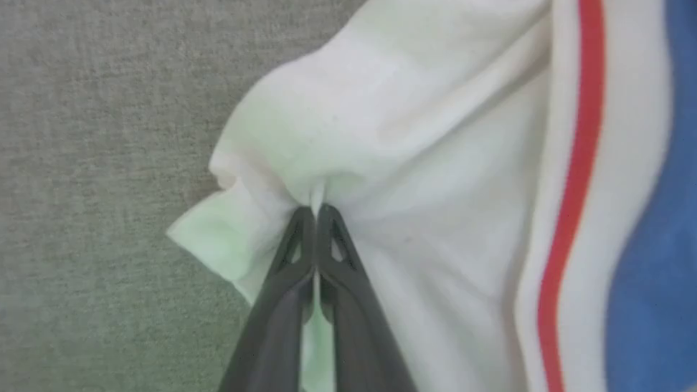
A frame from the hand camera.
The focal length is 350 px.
[request] What's the depth to point (156, 356)?
[reply] 93 mm, roughly.
[request] What's the depth to point (247, 52)?
[reply] 87 mm, roughly.
[request] What's the depth to point (169, 167)?
[reply] 88 mm, roughly.
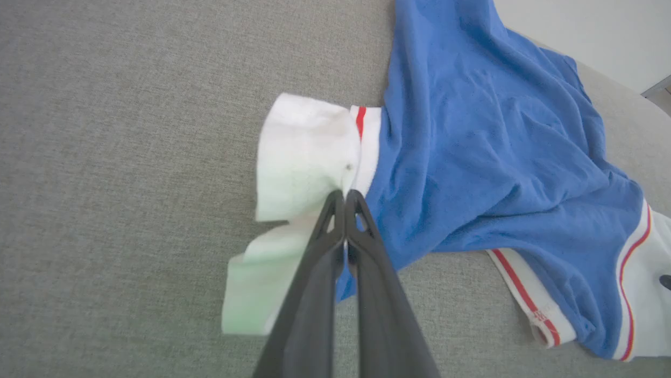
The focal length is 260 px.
[request] What's the depth to point (553, 139)?
[reply] 224 mm, roughly.
[request] What's the depth to point (363, 77)?
[reply] 206 mm, roughly.
[request] What's the depth to point (541, 140)?
[reply] 225 mm, roughly.
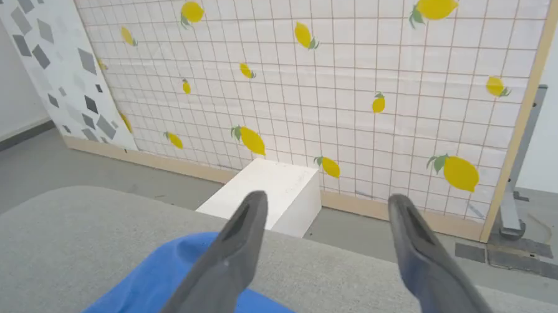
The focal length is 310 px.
[request] What's the depth to point (456, 118)?
[reply] 631 mm, roughly.
[request] What's the depth to point (143, 76)?
[reply] 1072 mm, roughly.
[request] What's the depth to point (307, 114)?
[reply] 824 mm, roughly.
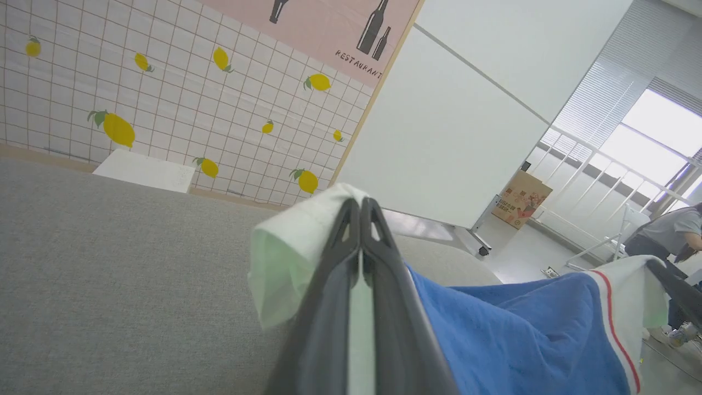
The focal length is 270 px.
[request] What's the depth to point (53, 113)?
[reply] 697 mm, roughly.
[request] What's the depth to point (636, 363)?
[reply] 236 mm, roughly.
[request] What's the depth to point (188, 202)?
[reply] 417 mm, roughly.
